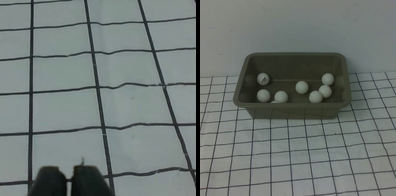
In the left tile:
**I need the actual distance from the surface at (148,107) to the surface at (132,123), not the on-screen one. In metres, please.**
0.018 metres

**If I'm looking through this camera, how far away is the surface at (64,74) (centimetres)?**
34.1 centimetres

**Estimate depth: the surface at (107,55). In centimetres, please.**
35.9 centimetres

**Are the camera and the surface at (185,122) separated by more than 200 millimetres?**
yes

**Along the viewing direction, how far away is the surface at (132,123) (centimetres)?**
31.1 centimetres

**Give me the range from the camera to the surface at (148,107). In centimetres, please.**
32.1 centimetres

